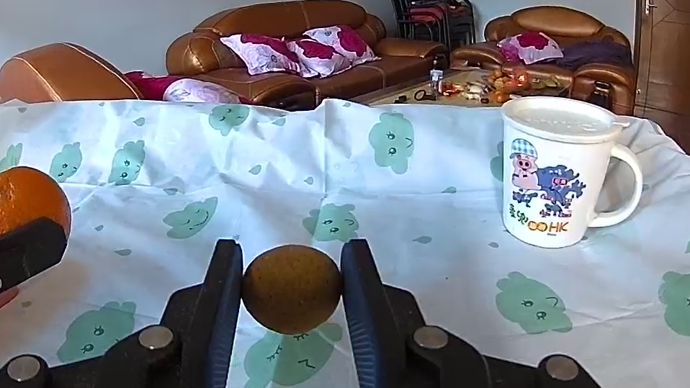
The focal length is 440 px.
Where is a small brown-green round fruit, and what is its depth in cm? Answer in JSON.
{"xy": [292, 289], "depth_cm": 10.9}
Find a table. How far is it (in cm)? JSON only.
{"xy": [209, 162], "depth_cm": 45.6}
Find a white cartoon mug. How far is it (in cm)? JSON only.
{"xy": [557, 172], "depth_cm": 26.6}
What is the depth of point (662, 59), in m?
2.862
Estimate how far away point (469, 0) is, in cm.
410.9
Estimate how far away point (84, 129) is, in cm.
51.2
